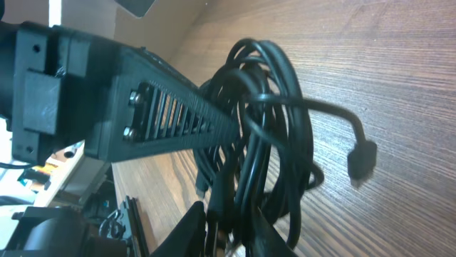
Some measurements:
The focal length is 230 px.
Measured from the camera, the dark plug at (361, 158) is 0.204 m away.
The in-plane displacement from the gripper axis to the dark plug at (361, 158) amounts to 0.120 m to the right and 0.038 m down.
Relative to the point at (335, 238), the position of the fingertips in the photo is higher.
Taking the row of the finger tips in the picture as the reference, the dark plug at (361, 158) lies above it.
